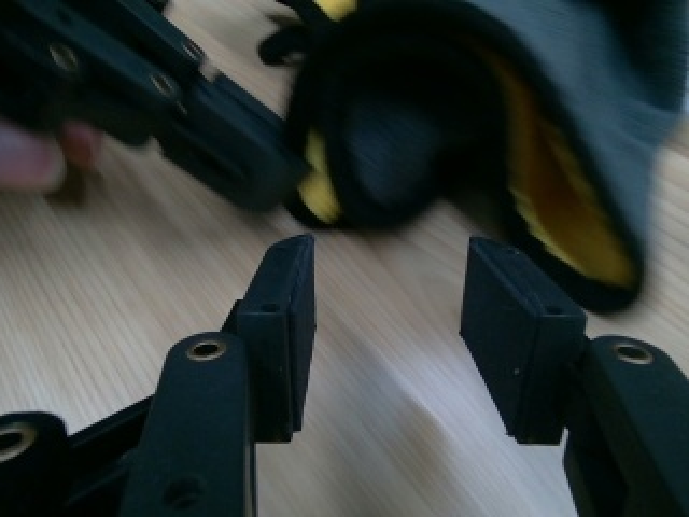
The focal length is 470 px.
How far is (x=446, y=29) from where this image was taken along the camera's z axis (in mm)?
112

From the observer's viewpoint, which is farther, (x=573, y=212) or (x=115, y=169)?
(x=115, y=169)

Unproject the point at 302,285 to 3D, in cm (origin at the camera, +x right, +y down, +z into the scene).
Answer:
(-0.7, 0.5, 8.4)

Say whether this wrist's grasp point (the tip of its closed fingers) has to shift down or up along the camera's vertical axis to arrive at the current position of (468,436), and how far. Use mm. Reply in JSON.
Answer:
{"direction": "down", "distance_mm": 38}

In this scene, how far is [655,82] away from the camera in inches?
5.98

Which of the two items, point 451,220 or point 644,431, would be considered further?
point 451,220

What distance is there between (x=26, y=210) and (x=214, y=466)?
14.8 centimetres

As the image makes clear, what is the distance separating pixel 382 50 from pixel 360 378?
0.084 metres

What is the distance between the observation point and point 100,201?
16.2cm

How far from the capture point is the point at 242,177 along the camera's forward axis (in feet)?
0.425

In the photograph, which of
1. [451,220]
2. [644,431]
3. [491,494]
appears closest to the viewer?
[644,431]

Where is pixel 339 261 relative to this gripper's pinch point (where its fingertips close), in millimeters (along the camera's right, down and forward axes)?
(-12, -5, 37)

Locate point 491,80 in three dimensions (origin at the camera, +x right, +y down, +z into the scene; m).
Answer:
(0.038, -0.046, 0.119)

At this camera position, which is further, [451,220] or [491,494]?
[451,220]

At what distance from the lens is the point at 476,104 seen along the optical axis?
12.9 centimetres

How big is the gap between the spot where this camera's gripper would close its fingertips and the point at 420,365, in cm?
2.9

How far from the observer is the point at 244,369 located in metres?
0.064

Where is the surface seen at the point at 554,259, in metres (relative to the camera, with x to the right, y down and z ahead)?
(0.063, 0.000, 0.139)

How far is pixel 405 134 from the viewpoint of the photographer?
5.43 inches

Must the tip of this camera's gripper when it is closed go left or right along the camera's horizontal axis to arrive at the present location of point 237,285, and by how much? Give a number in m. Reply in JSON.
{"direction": "left", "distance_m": 0.043}

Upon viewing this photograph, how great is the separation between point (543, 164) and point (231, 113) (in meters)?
0.085

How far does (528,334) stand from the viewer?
0.227 feet

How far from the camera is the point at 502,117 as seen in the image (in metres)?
0.124

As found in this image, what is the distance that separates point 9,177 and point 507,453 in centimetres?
14.3

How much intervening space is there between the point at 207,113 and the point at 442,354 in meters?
0.089

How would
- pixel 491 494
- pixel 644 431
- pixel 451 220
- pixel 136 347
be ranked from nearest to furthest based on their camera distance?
pixel 644 431 → pixel 491 494 → pixel 136 347 → pixel 451 220

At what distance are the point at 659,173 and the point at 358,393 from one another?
151 millimetres
